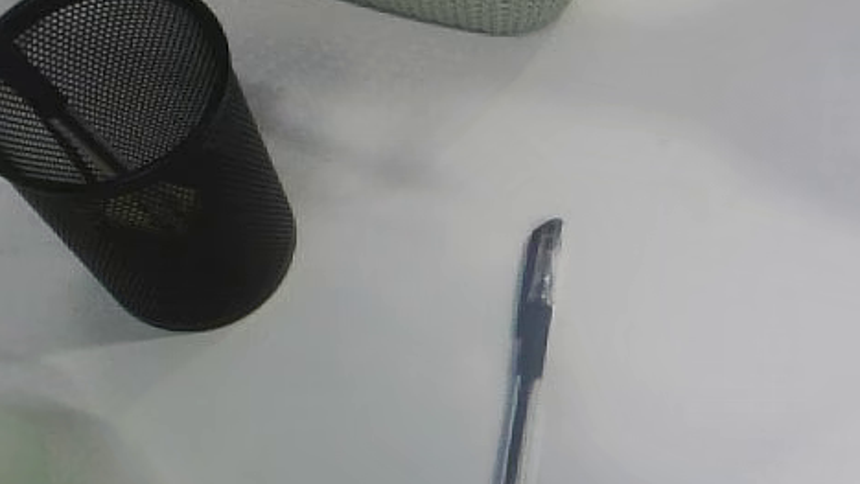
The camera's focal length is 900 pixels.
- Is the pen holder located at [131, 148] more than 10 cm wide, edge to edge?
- Nope.
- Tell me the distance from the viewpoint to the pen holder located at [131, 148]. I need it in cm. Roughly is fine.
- It's roughly 35 cm from the lens.
